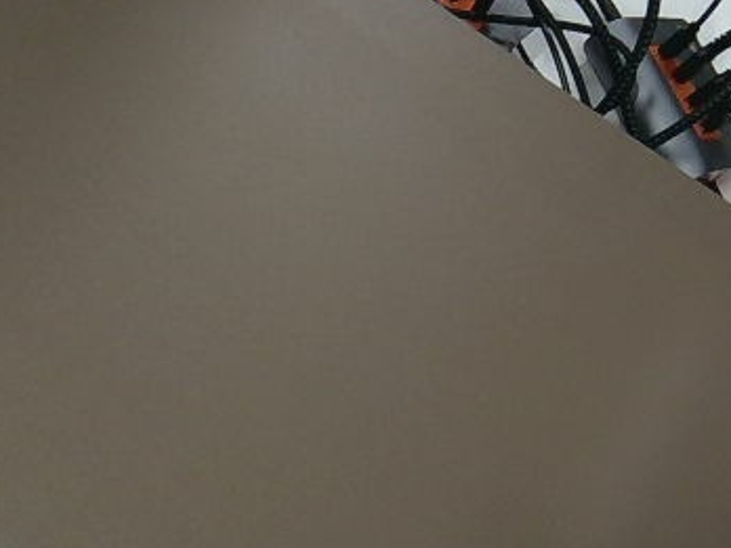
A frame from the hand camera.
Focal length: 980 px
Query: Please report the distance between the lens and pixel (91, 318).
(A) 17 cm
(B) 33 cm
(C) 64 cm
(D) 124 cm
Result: B
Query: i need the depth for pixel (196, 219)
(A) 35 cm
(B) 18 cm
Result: A
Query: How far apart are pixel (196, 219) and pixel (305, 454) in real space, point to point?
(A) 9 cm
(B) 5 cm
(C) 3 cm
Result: A
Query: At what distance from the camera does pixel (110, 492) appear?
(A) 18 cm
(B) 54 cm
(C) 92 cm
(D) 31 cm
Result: D
